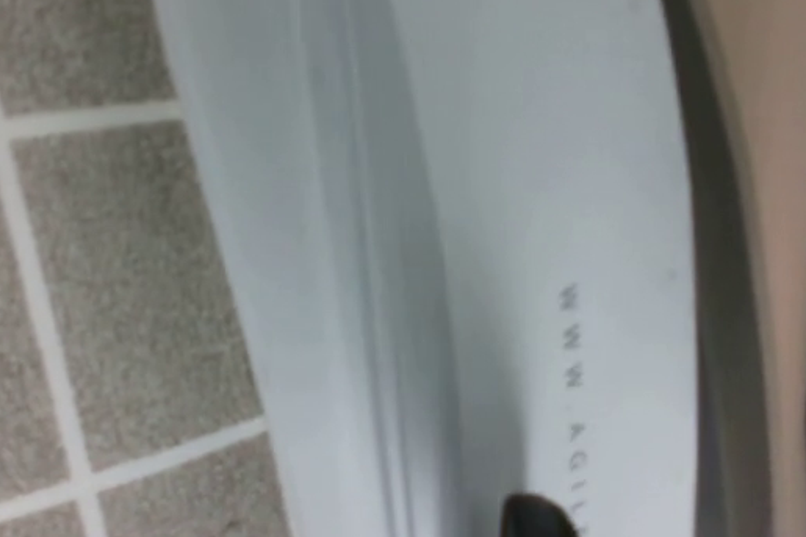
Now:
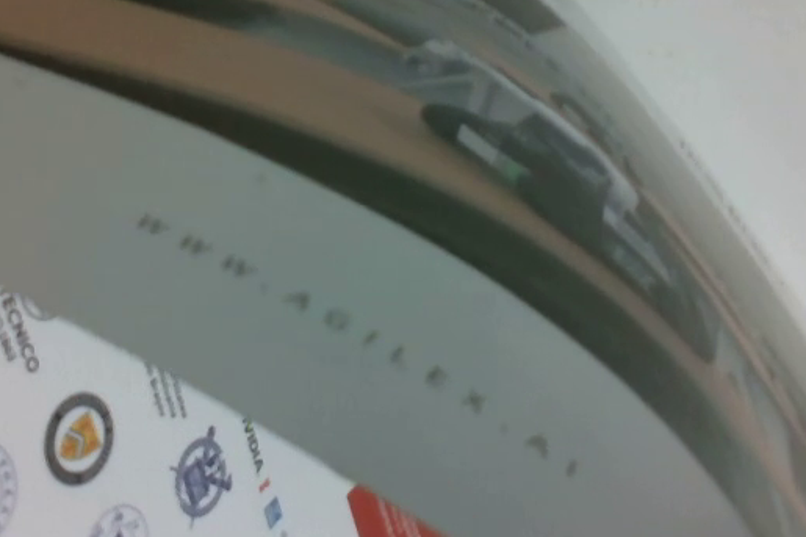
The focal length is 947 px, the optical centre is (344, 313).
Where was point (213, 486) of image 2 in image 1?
out of view
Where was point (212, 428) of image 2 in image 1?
out of view
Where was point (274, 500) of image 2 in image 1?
out of view
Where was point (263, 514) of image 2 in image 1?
out of view
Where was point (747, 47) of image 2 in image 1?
out of view
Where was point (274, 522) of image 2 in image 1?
out of view
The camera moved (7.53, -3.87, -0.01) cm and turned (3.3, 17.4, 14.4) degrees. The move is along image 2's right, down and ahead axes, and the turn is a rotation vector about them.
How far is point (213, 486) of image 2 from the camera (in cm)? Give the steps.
In image 1: out of view, so can't triangulate
Estimated depth ≈ 22.5 cm
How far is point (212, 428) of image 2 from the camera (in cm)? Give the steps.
In image 1: out of view, so can't triangulate
Estimated depth ≈ 22.5 cm
